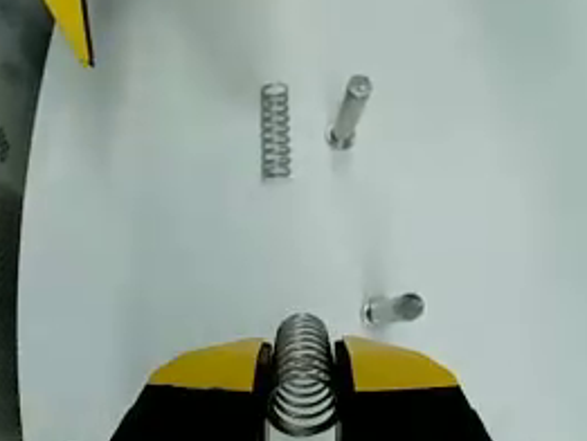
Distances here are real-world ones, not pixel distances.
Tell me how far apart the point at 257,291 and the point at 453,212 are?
114 mm

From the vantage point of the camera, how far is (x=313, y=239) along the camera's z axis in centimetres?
24.7

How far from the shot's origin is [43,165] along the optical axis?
25.0 centimetres

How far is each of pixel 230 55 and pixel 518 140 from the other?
186 millimetres

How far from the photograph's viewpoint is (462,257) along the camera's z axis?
0.819 ft

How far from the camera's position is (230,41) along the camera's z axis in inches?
10.81

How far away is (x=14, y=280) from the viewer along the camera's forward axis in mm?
272

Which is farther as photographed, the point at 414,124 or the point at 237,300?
the point at 414,124

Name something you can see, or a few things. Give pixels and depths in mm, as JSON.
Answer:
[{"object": "pin", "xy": [394, 309], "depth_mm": 187}]

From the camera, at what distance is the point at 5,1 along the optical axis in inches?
10.31

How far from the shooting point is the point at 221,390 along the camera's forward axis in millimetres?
92

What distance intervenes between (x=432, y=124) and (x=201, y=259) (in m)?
0.152

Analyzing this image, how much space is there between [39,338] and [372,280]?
17.9 cm

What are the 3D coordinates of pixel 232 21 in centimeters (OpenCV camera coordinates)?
(-3.8, -12.4, 27.9)

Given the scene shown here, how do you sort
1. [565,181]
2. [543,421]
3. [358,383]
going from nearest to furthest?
[358,383] → [543,421] → [565,181]

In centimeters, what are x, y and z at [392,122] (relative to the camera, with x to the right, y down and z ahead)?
(5.7, -5.6, 26.8)

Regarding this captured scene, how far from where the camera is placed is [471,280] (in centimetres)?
24.7

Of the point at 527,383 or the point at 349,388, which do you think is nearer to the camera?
the point at 349,388
